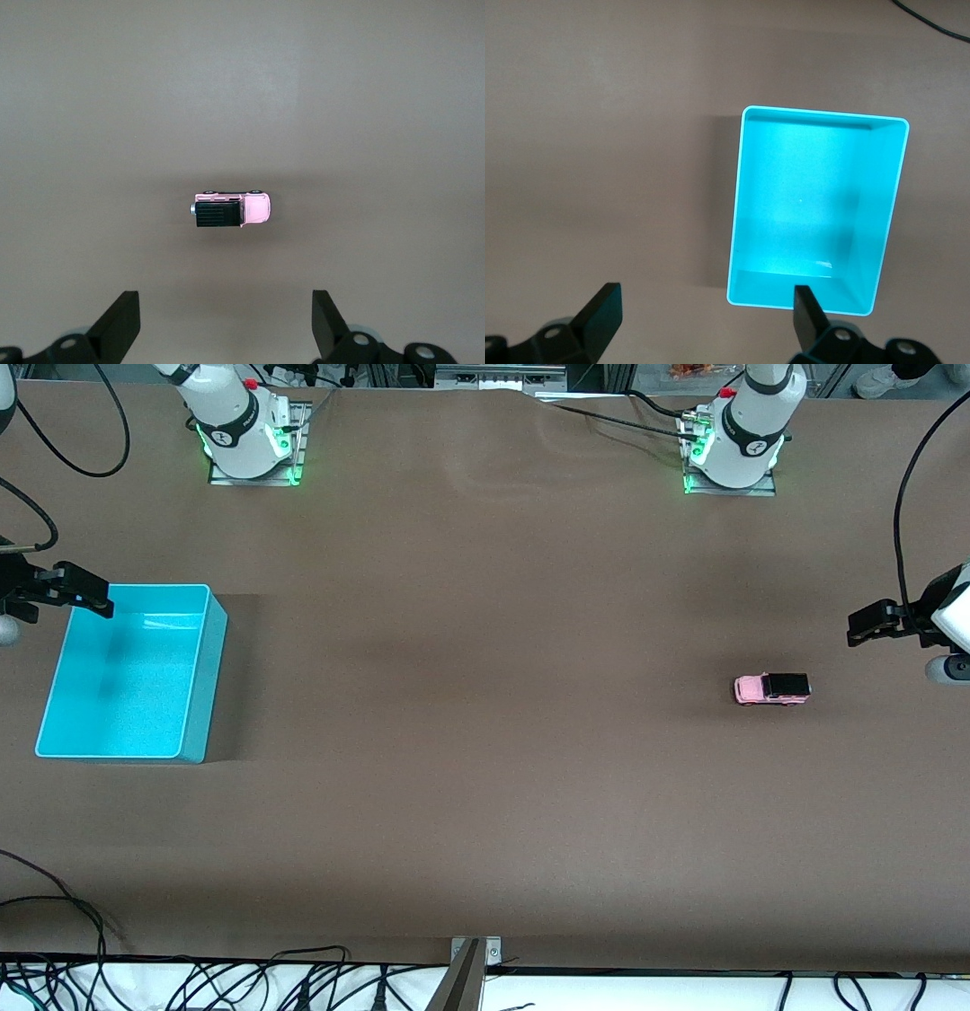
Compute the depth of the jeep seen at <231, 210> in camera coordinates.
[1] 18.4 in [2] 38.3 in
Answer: [1]
